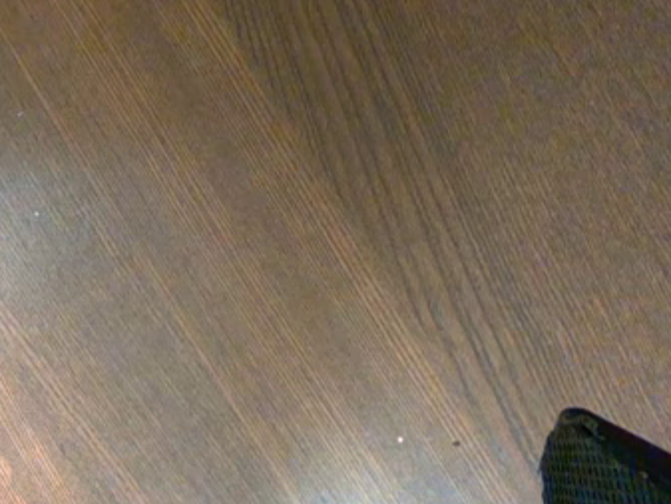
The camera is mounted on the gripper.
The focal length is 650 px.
### Would you say the spot at (502, 273) sits under 0.6 metres away from the camera?
Yep.

### From where this photo was taken, how far away is the spot at (106, 200)? I need it in m. Just the number.
0.303

### Calculate the distance from the spot at (407, 168) to the spot at (106, 200). I need it in m. Just the number.
0.143

### Need depth of the spot at (656, 40) from the camera. I need it in m. Just the number.
0.274

### How far back from the lens is the spot at (393, 451)? I need it in m. Just the number.
0.321

